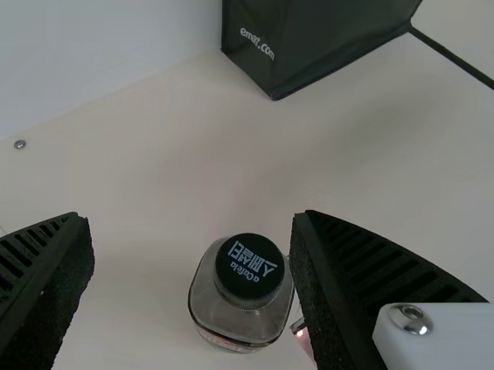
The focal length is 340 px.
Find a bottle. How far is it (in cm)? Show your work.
Location: (240, 315)
Edge pixels: (194, 275), (290, 308)
Apparent size = √((290 - 194)² + (308 - 275)²) = 102 px
Physical size ≈ 6.3 cm
Depth = focal length × physical size / apparent size = 340 × 6.3 / 102 = 21.0 cm
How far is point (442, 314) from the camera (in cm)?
6.7
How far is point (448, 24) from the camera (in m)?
0.552
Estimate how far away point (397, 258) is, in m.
0.091
